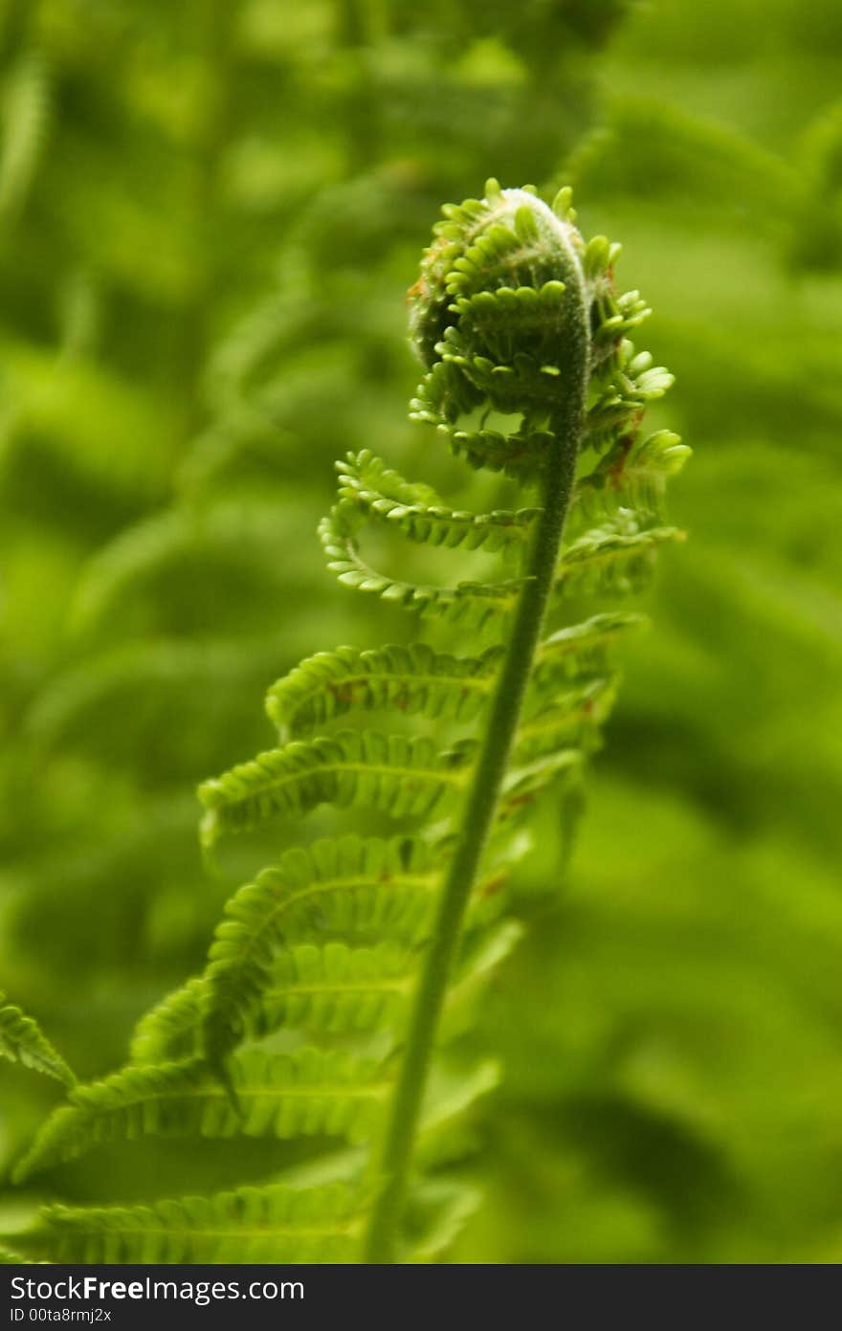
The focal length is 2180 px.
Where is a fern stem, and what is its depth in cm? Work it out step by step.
Position in the image: (476, 809)
Endpoints: (370, 1260), (583, 309)
Size in the image = sqrt((583 - 370)^2 + (1260 - 309)^2) = 975 px
Real size ≈ 19.0 cm
Depth = focal length * real size / size in the image = 2180 * 19.0 / 975 = 42.5 cm
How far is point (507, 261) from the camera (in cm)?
38.7
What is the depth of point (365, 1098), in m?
0.465
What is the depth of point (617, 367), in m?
0.396
